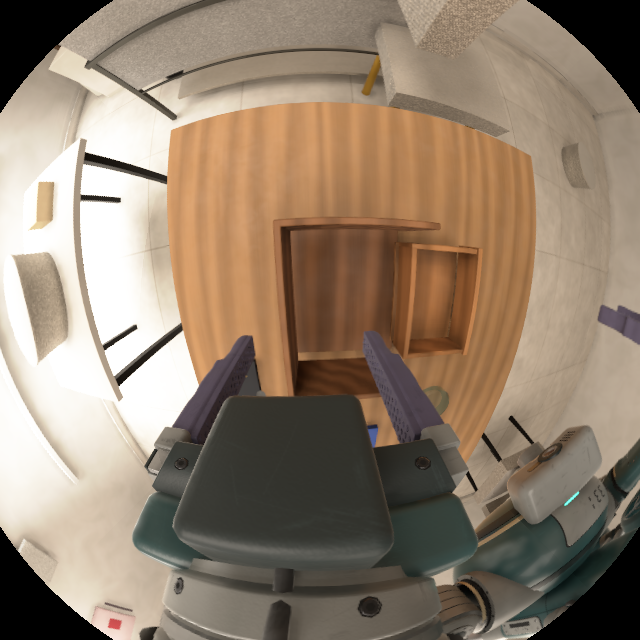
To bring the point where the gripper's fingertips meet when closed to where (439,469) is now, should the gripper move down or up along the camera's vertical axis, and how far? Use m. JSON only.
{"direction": "down", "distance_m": 0.022}

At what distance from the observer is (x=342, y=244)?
0.35 m

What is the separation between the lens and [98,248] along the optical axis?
39.78 inches

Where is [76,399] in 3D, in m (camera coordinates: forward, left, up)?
(1.010, 1.963, -0.641)

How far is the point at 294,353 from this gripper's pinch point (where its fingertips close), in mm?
150

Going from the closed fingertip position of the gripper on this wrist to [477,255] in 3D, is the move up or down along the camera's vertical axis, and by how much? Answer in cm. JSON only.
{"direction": "up", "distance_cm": 11.2}

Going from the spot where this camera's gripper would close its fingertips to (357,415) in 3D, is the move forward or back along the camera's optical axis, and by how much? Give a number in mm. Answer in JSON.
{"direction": "back", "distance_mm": 125}

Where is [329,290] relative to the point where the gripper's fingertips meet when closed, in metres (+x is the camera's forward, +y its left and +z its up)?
(0.210, -0.024, 0.066)

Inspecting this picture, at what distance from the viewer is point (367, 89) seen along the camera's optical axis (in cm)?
74.6

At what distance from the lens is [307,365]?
357mm

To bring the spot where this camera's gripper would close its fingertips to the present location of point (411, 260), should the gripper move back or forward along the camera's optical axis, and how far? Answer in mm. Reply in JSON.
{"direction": "forward", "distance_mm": 113}

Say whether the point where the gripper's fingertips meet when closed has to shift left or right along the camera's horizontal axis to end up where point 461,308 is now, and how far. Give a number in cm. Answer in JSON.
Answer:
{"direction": "right", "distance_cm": 24.2}

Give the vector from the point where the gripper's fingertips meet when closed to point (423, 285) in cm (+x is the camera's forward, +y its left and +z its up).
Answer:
(19.0, -18.3, 7.6)

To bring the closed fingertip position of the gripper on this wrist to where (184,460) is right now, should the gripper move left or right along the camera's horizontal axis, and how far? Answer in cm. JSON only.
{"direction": "left", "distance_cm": 3.0}

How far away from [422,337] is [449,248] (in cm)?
17.6

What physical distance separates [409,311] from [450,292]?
12.9 centimetres

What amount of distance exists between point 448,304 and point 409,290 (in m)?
0.13

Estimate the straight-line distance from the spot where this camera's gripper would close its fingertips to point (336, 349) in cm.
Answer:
25.3

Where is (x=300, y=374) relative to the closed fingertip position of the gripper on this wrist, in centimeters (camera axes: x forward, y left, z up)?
(16.6, 2.0, -6.3)

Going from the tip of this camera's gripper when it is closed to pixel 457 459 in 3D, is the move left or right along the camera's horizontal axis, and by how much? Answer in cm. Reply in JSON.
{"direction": "right", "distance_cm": 5.4}
